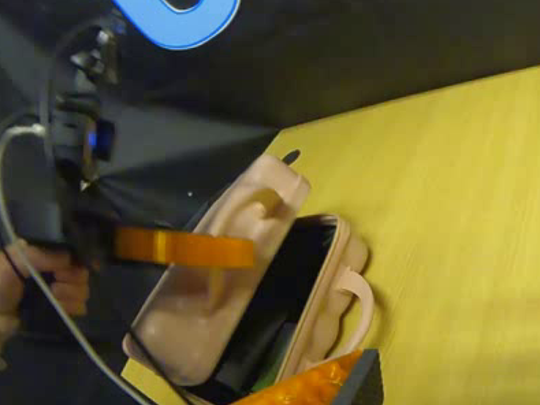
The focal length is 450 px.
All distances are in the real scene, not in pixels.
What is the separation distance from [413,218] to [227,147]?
26.96 inches

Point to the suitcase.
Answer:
(205, 308)

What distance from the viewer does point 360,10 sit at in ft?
2.097

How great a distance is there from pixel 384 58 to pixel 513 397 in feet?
2.070

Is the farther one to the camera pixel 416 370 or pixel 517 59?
pixel 517 59

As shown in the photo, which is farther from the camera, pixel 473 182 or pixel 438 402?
pixel 473 182

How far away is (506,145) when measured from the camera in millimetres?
523

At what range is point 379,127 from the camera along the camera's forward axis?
0.798m

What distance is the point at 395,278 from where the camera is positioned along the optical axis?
1.682 ft

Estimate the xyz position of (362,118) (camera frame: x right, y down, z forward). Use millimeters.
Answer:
(186, -195, 868)

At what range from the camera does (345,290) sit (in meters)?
0.521

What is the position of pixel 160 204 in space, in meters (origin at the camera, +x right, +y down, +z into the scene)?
(-0.318, 0.012, 1.223)

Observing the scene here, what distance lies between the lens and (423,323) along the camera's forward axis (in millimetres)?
436

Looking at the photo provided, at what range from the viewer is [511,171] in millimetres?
484

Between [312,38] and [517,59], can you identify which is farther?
[312,38]

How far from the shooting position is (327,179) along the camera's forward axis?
798 mm

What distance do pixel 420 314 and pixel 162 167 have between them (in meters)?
0.890

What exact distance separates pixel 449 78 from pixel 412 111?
10.3cm
